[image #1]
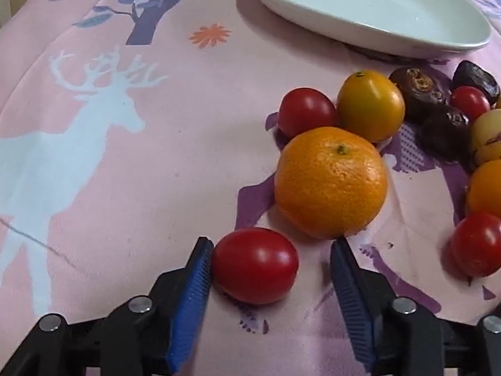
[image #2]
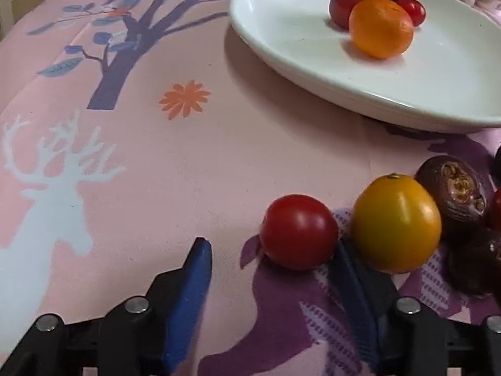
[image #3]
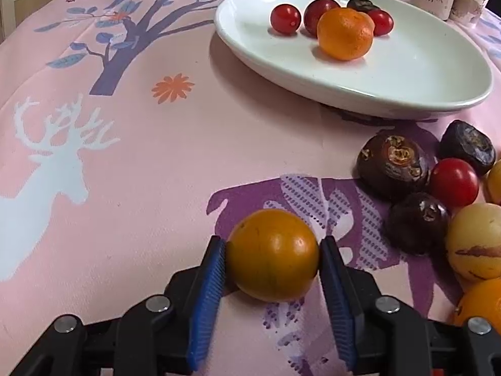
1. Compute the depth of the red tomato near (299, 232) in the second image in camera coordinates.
10.8 centimetres or so.
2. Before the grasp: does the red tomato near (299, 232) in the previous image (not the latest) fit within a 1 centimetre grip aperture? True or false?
false
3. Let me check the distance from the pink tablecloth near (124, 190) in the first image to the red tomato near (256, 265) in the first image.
They're about 7.9 centimetres apart.
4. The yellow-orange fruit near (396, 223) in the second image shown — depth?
Roughly 9.8 centimetres from the viewpoint.
